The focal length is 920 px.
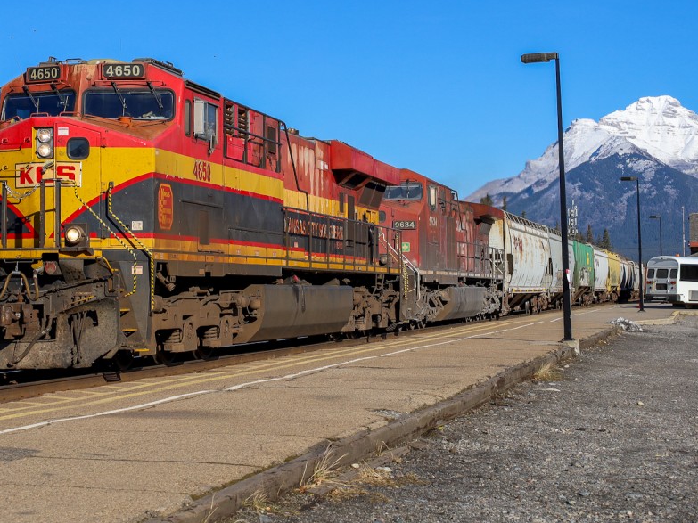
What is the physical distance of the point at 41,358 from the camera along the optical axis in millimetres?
10897

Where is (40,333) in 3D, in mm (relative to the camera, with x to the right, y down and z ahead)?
(-3655, 852, 10876)

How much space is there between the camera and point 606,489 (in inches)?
278

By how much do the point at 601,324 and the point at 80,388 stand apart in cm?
1998

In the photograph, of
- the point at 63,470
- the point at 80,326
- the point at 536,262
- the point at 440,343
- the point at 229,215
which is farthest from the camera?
the point at 536,262

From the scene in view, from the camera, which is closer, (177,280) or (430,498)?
(430,498)

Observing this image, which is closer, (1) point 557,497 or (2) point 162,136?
(1) point 557,497

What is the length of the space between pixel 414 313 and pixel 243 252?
961 centimetres

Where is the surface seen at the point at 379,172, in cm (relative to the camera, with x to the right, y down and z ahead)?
(72, -213, 2181)

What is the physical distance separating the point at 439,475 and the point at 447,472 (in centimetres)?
13

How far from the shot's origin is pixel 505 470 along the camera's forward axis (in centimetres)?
771

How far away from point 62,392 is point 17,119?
400 centimetres

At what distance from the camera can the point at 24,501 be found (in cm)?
544

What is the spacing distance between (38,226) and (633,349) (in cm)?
1491

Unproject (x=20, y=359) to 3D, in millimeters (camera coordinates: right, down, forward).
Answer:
(-3881, 1153, 10841)

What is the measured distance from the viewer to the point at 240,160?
1436cm

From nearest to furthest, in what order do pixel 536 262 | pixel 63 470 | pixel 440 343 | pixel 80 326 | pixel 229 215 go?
pixel 63 470, pixel 80 326, pixel 229 215, pixel 440 343, pixel 536 262

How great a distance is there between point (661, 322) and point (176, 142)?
1002 inches

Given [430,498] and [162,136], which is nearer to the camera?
[430,498]

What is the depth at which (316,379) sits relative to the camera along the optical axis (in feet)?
39.0

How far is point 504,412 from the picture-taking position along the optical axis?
434 inches

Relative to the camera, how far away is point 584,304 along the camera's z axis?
52.9 m

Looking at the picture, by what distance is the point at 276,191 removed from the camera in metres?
15.8
